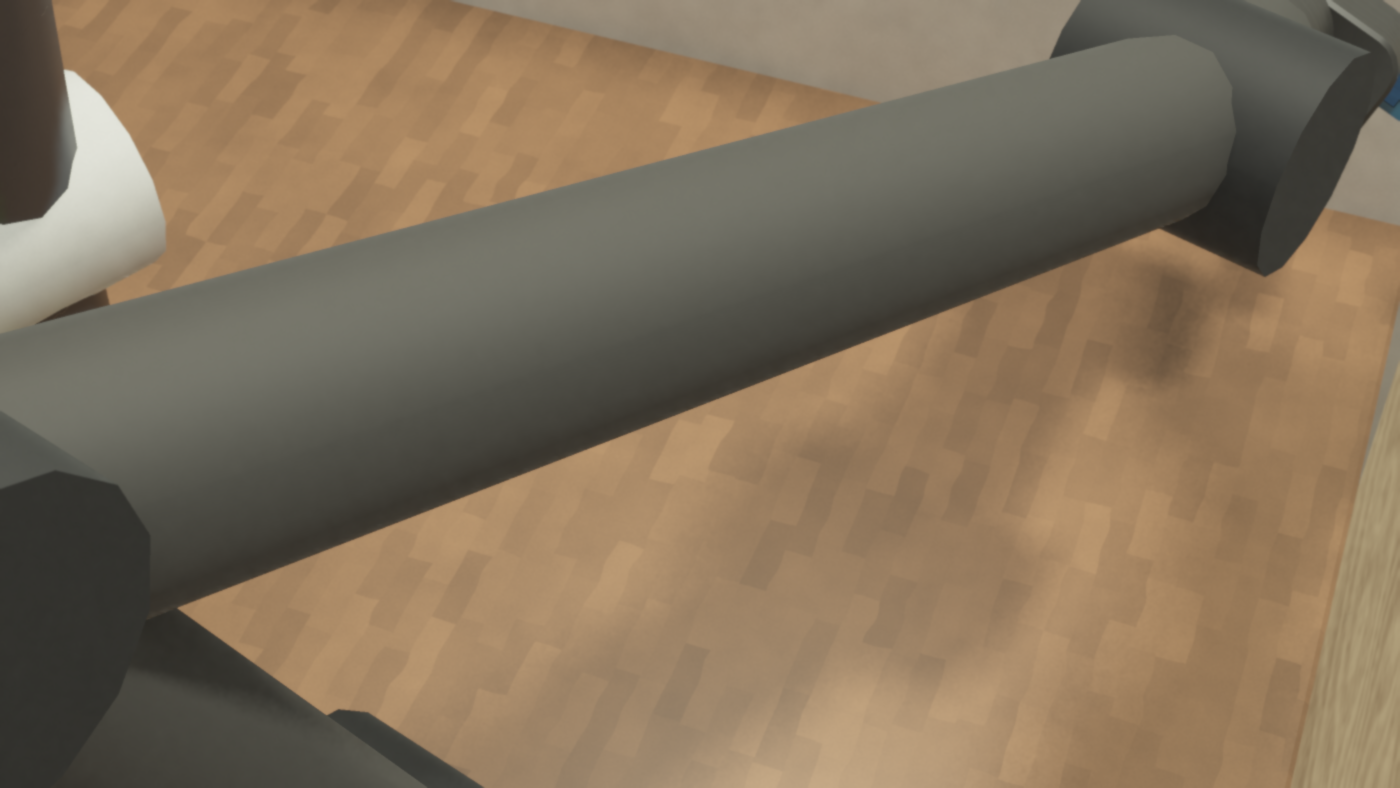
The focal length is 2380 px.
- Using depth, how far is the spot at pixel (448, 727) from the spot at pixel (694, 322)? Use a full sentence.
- Taking depth into account, the spot at pixel (448, 727) and the spot at pixel (694, 322) are 36.6 cm apart.
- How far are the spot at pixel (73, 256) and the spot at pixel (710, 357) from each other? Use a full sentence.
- The real-world distance between the spot at pixel (73, 256) and the spot at pixel (710, 357) is approximately 36.8 cm.
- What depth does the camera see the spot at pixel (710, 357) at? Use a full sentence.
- The estimated depth of the spot at pixel (710, 357) from the camera is 50.1 cm.
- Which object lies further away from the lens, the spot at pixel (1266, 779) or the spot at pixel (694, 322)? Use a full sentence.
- In this photo, of the spot at pixel (1266, 779) and the spot at pixel (694, 322), the more distant one is the spot at pixel (1266, 779).
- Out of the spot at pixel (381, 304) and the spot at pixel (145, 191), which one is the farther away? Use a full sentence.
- Between the spot at pixel (381, 304) and the spot at pixel (145, 191), the greater distance from the camera belongs to the spot at pixel (145, 191).
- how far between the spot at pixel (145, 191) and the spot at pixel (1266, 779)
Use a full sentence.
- Taking depth into account, the spot at pixel (145, 191) and the spot at pixel (1266, 779) are 43.2 cm apart.
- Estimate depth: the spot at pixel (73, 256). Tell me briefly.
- The spot at pixel (73, 256) sits 79.9 cm from the camera.
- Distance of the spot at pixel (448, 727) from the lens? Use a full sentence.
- In camera coordinates, the spot at pixel (448, 727) has a depth of 82.4 cm.
